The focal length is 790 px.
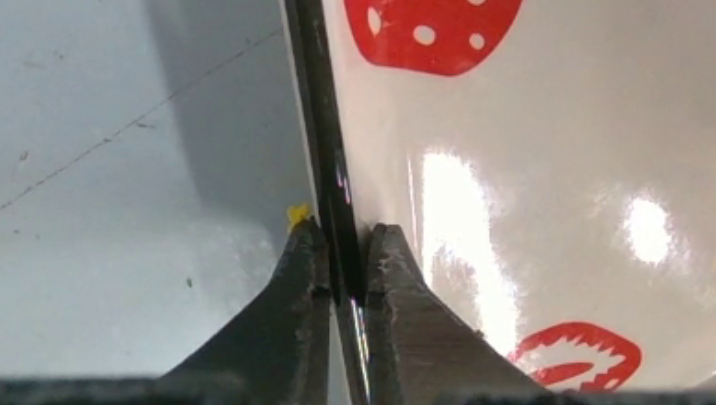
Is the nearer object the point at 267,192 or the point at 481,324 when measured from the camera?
the point at 267,192

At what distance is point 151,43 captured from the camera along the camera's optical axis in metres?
0.123

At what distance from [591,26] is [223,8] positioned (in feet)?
0.240

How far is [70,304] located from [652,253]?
138mm

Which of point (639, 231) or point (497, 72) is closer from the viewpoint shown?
point (497, 72)

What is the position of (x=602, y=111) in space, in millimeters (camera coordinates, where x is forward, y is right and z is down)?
(167, 52, -19)

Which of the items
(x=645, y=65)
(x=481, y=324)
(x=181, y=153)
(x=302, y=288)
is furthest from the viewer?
(x=481, y=324)

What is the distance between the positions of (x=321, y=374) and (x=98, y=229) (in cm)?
7.0

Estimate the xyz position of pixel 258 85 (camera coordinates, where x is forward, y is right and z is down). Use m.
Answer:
(0.135, -0.017, -0.020)

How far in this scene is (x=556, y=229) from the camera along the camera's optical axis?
180 millimetres

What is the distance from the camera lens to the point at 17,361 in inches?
5.67

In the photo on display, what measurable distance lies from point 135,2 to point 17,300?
5.6 cm

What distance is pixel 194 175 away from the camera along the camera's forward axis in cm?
13.9

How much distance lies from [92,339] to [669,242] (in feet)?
0.454

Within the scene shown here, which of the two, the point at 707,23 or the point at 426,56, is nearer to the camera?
the point at 426,56

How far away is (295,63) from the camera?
0.134 meters

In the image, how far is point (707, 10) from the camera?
0.537 ft

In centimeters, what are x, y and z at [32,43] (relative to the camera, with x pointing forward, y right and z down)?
(11.5, -4.8, -2.3)

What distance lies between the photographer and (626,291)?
0.670 feet

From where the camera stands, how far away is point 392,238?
13.3 centimetres

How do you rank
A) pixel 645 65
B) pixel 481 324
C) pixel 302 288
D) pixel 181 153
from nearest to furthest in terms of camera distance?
pixel 302 288
pixel 181 153
pixel 645 65
pixel 481 324

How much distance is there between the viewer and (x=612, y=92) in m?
0.165
